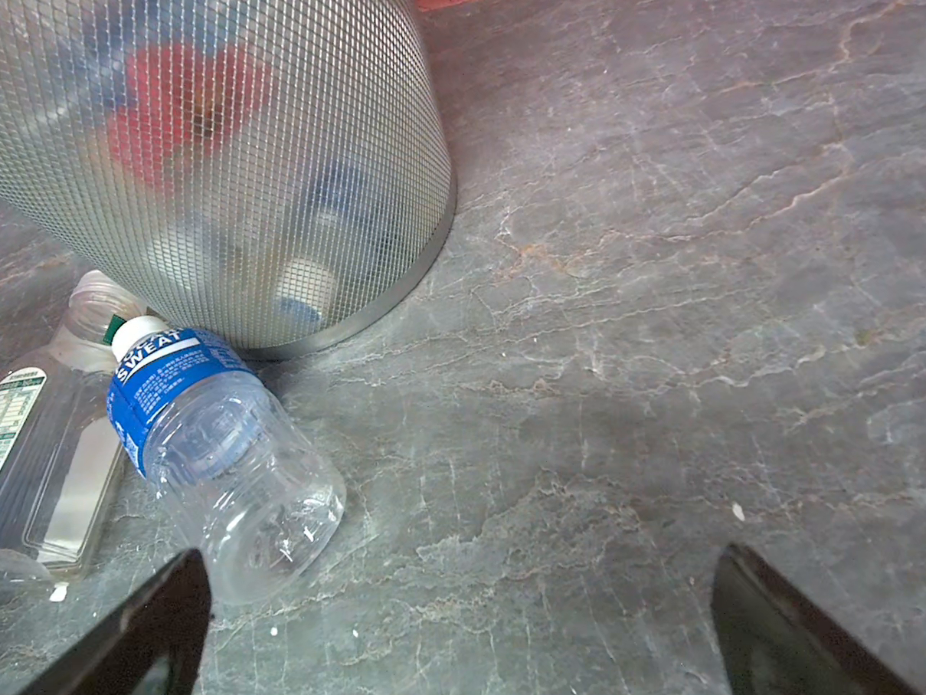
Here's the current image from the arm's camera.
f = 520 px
The forward distance from the fingertips along the approach axis to the bottle near column 250, row 492 is 0.086 m.
The bottle near column 250, row 492 lies to the gripper's left.
